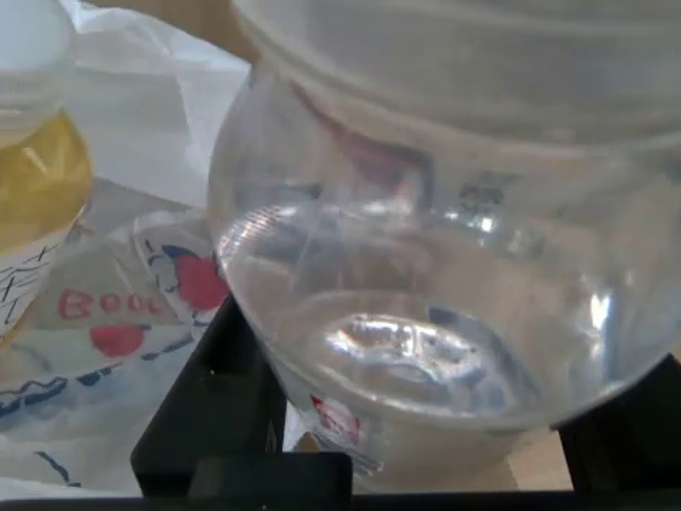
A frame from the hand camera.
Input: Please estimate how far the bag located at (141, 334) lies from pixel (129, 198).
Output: About 9 cm, straight-line.
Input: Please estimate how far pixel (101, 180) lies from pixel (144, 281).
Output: About 7 cm, straight-line.
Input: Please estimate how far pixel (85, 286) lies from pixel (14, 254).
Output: About 13 cm, straight-line.
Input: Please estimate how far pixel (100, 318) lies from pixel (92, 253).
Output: About 4 cm, straight-line.
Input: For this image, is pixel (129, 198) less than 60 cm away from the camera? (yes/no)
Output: yes
